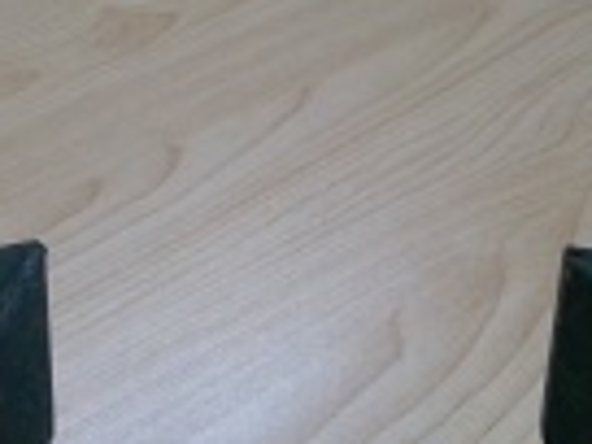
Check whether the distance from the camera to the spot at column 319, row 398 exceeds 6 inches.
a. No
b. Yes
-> b.
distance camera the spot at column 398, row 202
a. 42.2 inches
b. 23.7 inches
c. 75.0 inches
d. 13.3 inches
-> d.
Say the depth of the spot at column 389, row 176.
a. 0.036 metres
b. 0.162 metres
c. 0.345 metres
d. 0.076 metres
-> c.
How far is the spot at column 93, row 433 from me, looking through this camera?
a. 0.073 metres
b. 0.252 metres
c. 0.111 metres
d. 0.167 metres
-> b.
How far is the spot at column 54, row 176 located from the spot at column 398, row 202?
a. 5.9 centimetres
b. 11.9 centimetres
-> b.
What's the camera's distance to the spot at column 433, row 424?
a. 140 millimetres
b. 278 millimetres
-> b.
